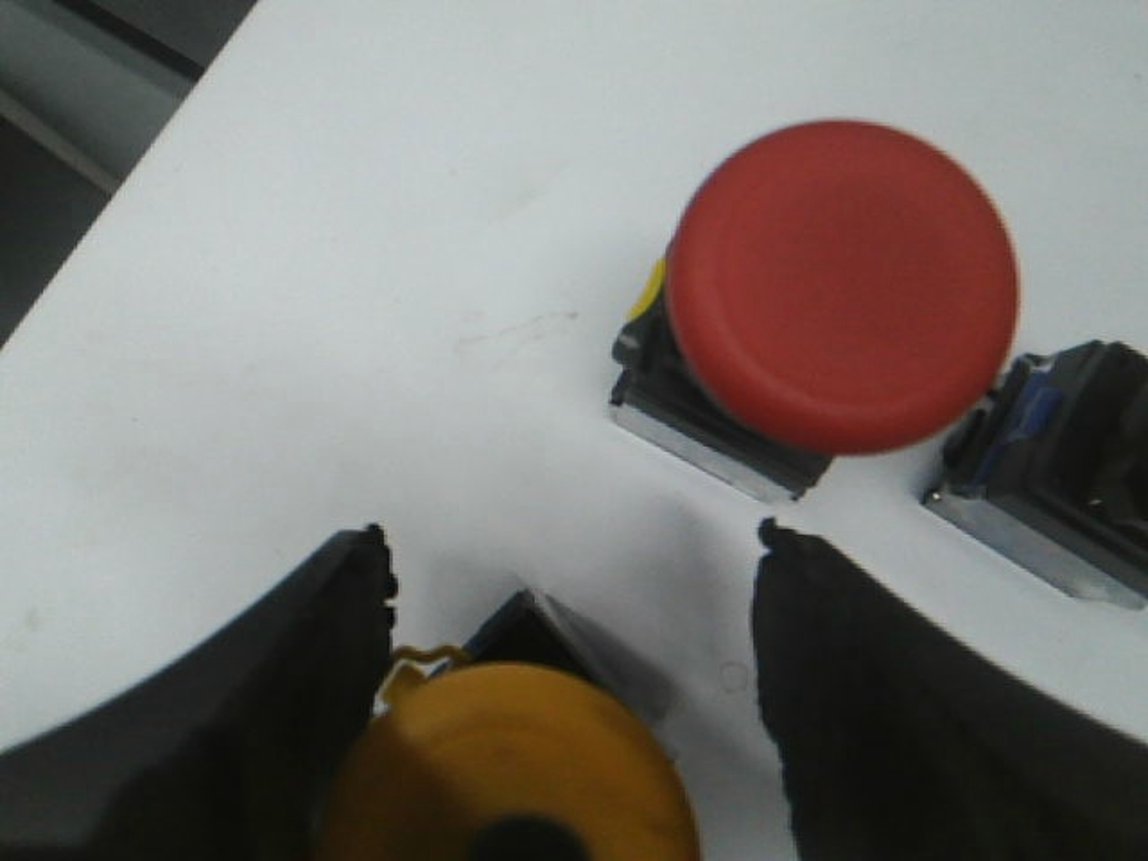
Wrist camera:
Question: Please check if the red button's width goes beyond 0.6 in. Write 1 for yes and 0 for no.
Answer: 1

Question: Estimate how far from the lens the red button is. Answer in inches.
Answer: 3.8

